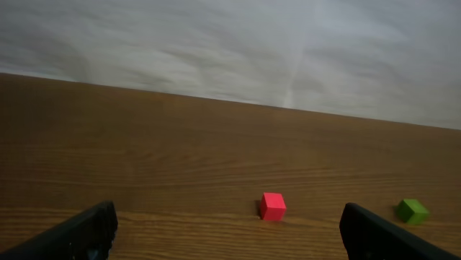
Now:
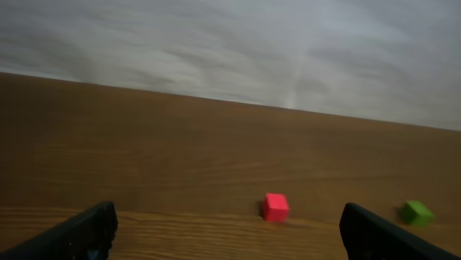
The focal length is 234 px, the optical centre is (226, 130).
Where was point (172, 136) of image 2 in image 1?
[169, 135]
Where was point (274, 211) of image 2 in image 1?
[271, 210]
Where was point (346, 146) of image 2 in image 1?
[343, 145]
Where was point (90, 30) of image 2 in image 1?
[86, 30]
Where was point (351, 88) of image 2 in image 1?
[348, 87]
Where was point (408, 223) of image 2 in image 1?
[405, 221]
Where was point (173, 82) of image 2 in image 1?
[170, 82]
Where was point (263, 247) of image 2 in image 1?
[260, 246]
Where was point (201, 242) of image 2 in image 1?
[198, 241]
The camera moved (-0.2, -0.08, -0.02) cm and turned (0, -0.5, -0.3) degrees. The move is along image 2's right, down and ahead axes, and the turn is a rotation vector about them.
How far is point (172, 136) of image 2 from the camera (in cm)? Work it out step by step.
Match in image 1: (169, 135)
Lens distortion: small
Corrected for the turn = (169, 135) rotated by (0, 0.5, 0.3) degrees = (171, 135)
Parallax in x = 171 − 172 = -1 px, too small to triangulate
Estimated depth ≈ 45.5 cm
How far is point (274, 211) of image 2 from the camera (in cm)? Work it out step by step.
Match in image 1: (271, 210)
Lens distortion: small
Corrected for the turn = (271, 210) rotated by (0, 0.5, 0.3) degrees = (273, 210)
Parallax in x = 273 − 274 = -1 px, too small to triangulate
Estimated depth ≈ 30.6 cm
